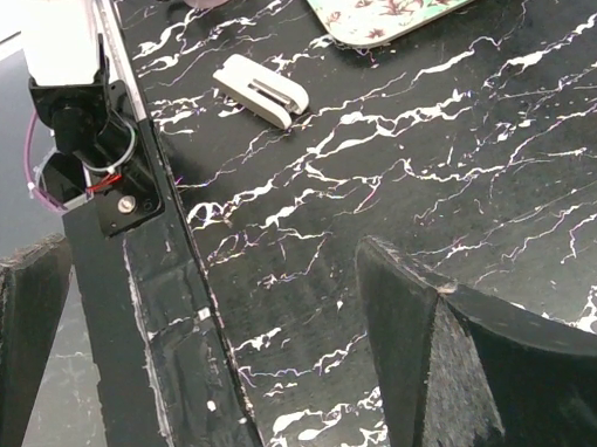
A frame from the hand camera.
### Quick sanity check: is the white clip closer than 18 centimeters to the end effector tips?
no

